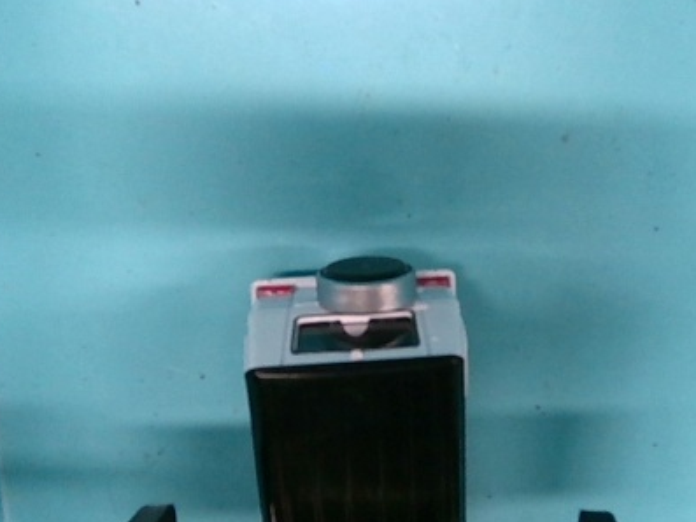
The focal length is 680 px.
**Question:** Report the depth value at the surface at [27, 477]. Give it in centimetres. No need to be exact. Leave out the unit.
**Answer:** 20

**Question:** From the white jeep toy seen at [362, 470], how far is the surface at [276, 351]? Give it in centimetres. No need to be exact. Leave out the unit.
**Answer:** 3

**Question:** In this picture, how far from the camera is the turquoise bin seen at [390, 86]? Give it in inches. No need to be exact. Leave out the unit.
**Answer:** 7

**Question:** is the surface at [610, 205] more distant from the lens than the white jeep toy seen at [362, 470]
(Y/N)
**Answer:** Y

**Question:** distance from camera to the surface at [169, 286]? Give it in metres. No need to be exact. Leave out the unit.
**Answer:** 0.18

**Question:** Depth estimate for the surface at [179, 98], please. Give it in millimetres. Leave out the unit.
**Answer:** 167

